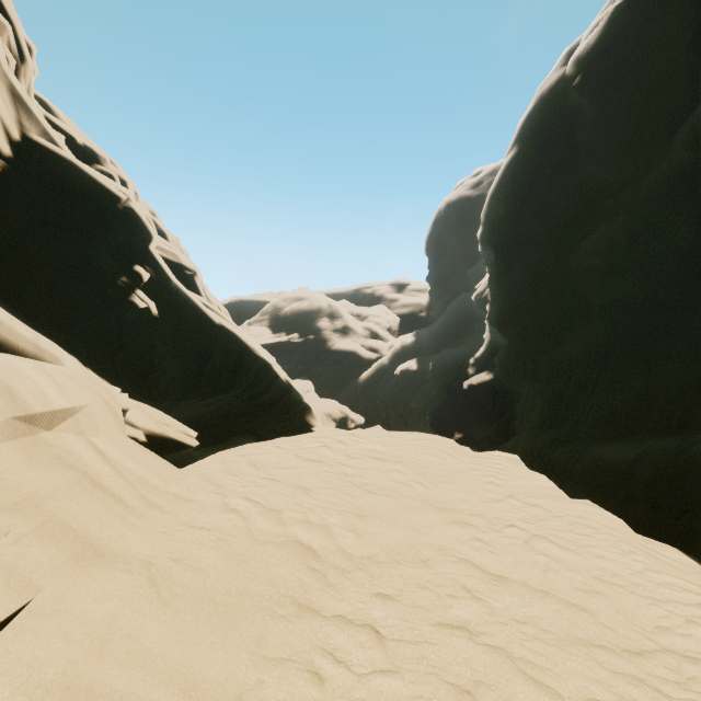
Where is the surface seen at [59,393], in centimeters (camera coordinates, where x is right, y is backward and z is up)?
(-430, -518, -64)

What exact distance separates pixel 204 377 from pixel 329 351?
176 ft

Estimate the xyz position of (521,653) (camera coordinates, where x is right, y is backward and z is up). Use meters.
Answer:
(1.73, -3.54, -3.06)

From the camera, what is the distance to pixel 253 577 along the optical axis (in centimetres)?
399

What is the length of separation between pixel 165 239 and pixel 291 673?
66.6 ft

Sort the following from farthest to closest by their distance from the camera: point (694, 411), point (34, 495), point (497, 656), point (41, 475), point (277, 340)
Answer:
point (277, 340) → point (694, 411) → point (41, 475) → point (34, 495) → point (497, 656)

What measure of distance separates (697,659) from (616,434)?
18.0 metres

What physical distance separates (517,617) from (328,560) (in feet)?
7.56

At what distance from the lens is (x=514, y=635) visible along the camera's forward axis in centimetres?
376

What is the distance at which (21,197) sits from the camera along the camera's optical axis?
8859 mm

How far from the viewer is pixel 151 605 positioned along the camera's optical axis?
11.0 ft

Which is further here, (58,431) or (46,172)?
(46,172)

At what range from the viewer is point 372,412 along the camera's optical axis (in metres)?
66.4

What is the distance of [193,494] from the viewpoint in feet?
17.2

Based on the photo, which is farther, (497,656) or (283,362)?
(283,362)

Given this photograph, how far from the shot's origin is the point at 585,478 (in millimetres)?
18172

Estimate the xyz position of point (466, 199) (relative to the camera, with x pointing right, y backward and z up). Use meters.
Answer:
(25.74, -78.06, 33.54)

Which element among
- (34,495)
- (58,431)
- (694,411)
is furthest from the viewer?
(694,411)

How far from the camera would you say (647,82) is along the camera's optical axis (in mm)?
18688

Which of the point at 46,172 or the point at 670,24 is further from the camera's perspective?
the point at 670,24

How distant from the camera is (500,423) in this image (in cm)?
3622

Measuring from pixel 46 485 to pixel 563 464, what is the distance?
23.3 meters

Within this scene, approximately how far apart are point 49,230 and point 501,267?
33.3m
